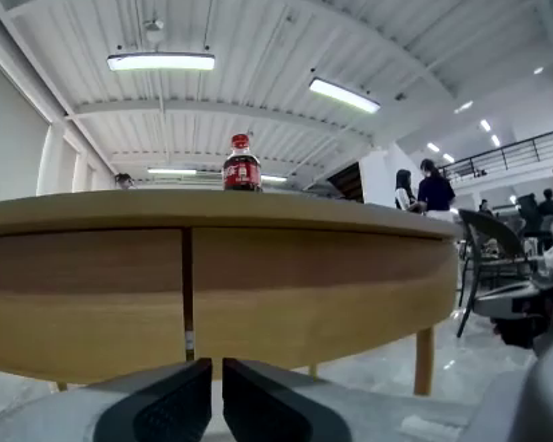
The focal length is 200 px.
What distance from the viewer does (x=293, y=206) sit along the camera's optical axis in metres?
0.13

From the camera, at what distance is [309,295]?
6.10 inches

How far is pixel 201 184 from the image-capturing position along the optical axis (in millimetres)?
5498

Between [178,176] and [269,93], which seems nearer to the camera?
[269,93]

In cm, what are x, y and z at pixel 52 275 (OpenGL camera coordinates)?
(-13.8, -2.8, -7.5)

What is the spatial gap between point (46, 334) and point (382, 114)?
15.481 ft

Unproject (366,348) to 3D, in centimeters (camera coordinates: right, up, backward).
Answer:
(10.0, -12.6, -18.4)

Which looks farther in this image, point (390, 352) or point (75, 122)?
point (75, 122)

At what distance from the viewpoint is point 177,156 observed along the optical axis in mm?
4384

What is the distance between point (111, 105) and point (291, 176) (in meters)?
4.74

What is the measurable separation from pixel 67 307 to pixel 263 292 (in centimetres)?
13.8

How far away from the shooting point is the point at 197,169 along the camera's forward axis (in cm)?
502.6

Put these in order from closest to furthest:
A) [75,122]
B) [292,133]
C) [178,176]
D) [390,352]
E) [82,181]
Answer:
[390,352]
[75,122]
[82,181]
[292,133]
[178,176]

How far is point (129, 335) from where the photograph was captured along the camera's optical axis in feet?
0.31

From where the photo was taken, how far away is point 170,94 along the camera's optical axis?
8.814ft

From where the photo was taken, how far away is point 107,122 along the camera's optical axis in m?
2.75

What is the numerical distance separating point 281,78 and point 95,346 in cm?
350.6

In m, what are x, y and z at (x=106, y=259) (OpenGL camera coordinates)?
(-0.102, -0.020, -0.094)

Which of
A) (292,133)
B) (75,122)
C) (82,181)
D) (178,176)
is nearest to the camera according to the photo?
(75,122)

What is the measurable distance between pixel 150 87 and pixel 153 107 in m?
0.31

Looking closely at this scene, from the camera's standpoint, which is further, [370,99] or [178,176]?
[178,176]

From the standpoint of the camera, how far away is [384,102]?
3.35 m

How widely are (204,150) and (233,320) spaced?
5025 mm
